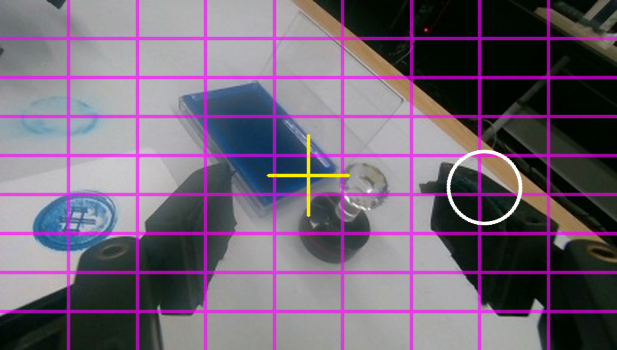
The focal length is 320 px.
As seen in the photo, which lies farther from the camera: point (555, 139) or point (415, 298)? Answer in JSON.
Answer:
{"result": "point (555, 139)"}
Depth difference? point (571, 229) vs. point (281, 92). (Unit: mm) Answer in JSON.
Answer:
{"result_mm": 60}
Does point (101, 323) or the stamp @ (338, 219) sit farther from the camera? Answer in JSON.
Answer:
{"result": "stamp @ (338, 219)"}
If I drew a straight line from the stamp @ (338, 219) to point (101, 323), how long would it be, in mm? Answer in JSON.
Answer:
{"result_mm": 197}
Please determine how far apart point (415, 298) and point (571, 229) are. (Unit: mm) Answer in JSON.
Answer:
{"result_mm": 293}
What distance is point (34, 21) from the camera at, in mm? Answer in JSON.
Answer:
{"result_mm": 308}
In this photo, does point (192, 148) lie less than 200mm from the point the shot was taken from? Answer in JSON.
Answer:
{"result": false}
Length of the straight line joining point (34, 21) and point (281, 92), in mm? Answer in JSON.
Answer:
{"result_mm": 249}
